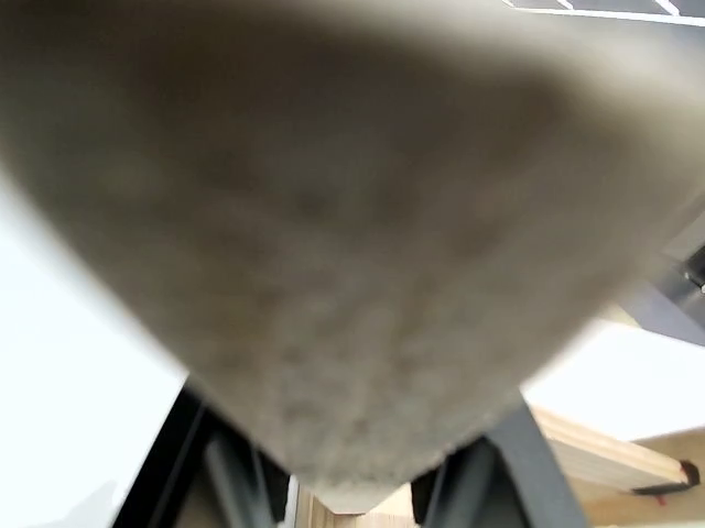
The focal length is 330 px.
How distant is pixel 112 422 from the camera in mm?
182

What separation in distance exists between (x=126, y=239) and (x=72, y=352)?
221mm

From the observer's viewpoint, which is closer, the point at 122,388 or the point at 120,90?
the point at 120,90

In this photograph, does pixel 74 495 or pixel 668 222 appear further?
pixel 74 495

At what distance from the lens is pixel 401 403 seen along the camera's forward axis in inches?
2.11

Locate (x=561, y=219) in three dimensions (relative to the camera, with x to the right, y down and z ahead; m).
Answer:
(0.022, -0.006, 0.035)

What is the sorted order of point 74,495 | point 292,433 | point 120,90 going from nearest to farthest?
point 120,90 < point 292,433 < point 74,495

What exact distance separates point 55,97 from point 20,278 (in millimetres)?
265

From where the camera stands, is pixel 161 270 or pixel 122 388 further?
pixel 122 388

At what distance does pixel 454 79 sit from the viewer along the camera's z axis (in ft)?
0.102

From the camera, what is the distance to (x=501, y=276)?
0.040 meters

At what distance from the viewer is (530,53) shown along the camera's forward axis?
32 mm

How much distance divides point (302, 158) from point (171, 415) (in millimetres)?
49

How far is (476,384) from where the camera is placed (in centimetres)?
5.0

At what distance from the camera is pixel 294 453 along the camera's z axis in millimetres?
66

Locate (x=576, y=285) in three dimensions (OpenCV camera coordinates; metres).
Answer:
(0.027, 0.002, 0.040)

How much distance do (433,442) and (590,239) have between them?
0.144 ft

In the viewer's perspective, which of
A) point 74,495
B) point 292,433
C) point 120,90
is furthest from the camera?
point 74,495

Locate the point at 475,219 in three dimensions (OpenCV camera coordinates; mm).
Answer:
(13, -6, 36)

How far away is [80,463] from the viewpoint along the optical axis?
0.537 ft

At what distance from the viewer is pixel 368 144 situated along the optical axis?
32mm
